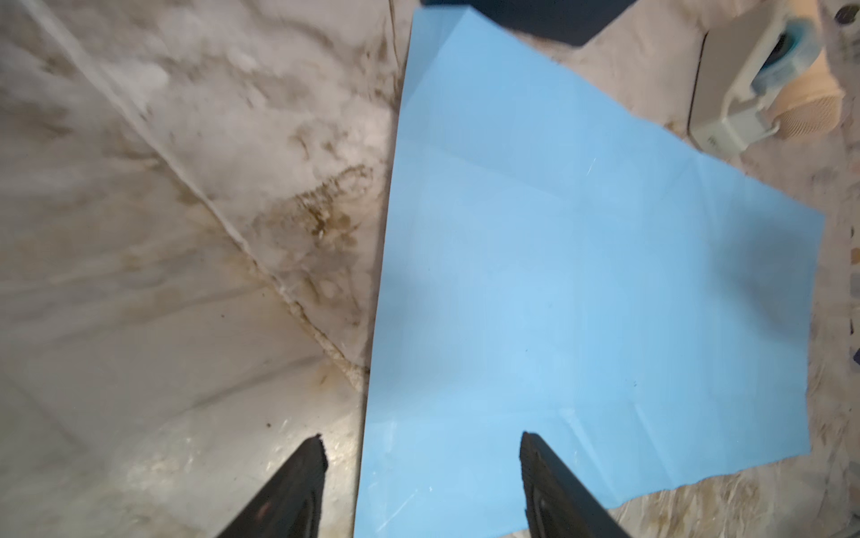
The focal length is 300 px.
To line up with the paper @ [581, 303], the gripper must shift right.
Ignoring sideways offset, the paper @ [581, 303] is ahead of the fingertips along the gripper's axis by 0.121 meters.
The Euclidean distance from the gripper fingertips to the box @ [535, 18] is 0.230 meters.
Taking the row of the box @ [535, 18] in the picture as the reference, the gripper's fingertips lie below it.
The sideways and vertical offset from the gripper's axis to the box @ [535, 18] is 0.071 meters to the right and 0.140 meters up.
